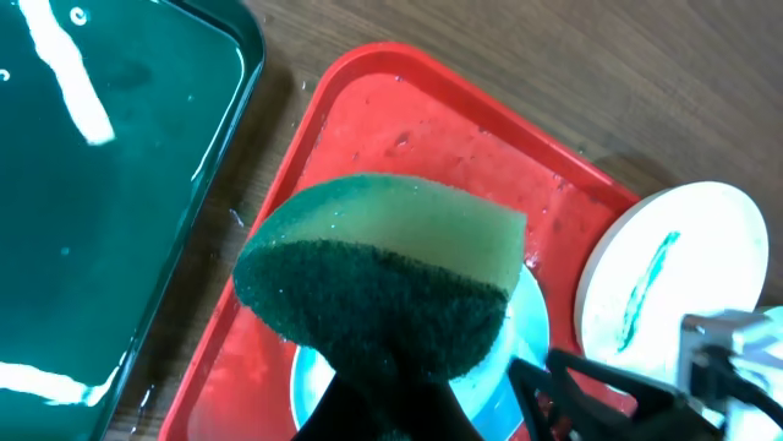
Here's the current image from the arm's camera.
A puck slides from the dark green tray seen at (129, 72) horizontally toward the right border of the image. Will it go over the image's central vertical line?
yes
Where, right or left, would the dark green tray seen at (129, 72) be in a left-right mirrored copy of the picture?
right
